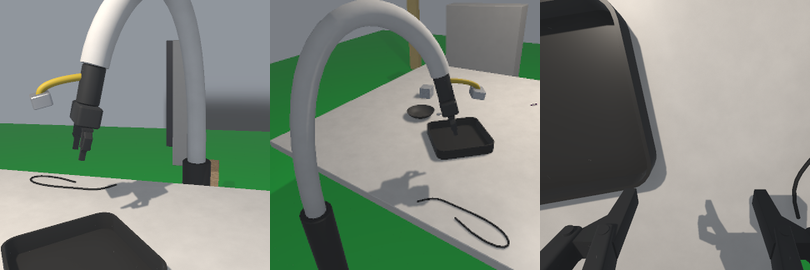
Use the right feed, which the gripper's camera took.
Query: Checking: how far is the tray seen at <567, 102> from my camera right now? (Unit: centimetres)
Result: 25.8
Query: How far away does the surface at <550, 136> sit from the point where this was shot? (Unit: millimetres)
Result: 270
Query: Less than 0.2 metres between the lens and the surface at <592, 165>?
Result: no
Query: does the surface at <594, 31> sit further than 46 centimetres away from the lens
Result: no
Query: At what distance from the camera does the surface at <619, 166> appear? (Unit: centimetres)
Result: 27.2
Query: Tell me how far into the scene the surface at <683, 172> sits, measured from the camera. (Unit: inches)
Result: 10.6
